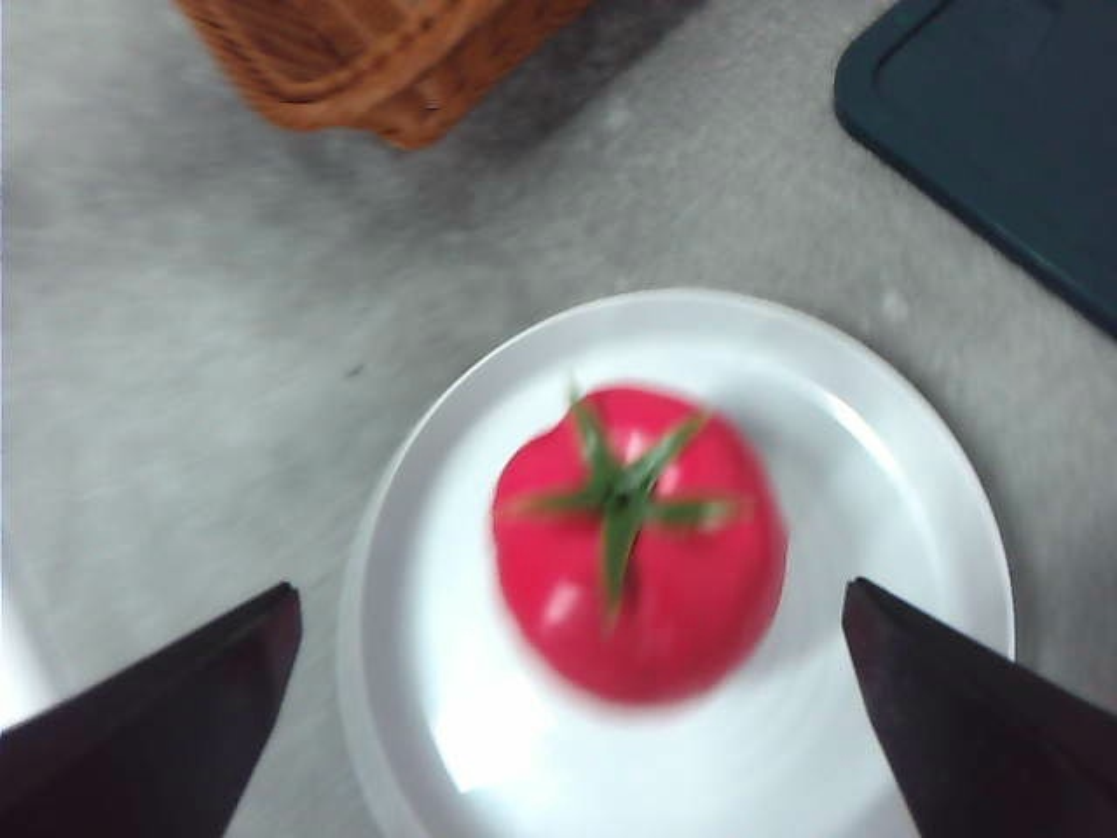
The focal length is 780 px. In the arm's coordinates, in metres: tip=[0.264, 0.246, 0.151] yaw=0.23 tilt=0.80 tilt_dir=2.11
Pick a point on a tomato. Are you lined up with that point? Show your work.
Tomato: pixel (637, 543)
Spot straight below the gripper: (654, 646)
Error right in the image: about -0.002 m
Error up in the image: about 0.022 m
Image right, in the arm's axes = (cos(yaw), sin(yaw)) = (cos(0.23), sin(0.23)) = (0.974, 0.228)
Image up, in the arm's axes = (-sin(yaw), cos(yaw)) = (-0.228, 0.974)
Move = error right * image right + error up * image up = -0.002 * (0.974, 0.228) + 0.022 * (-0.228, 0.974) = (-0.007, 0.021) m
New position = tip + move = (0.264, 0.246) + (-0.007, 0.021) = (0.257, 0.267) m
Length of the move = sqrt((-0.007)^2 + 0.021^2) = 0.022 m
Lined up (within 0.02 m)? 0.022 >= 0.02, so no
